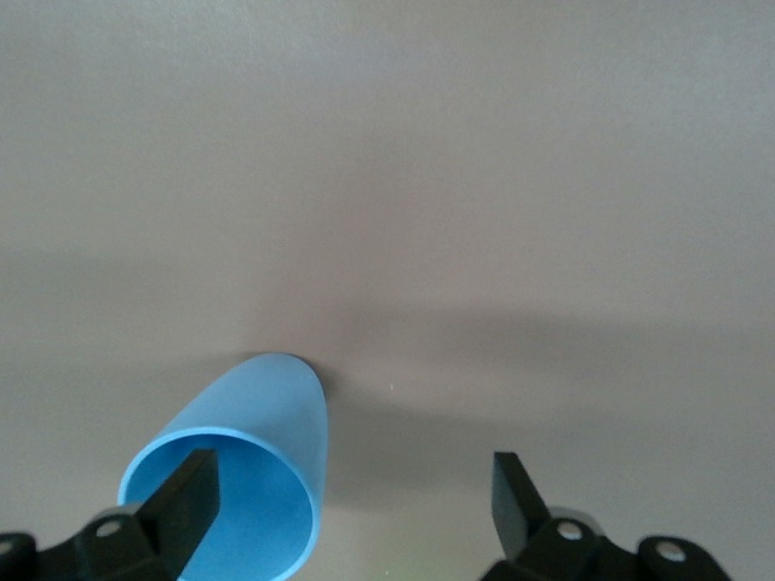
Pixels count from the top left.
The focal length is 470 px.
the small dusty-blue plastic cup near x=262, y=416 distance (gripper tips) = 2.1 inches.
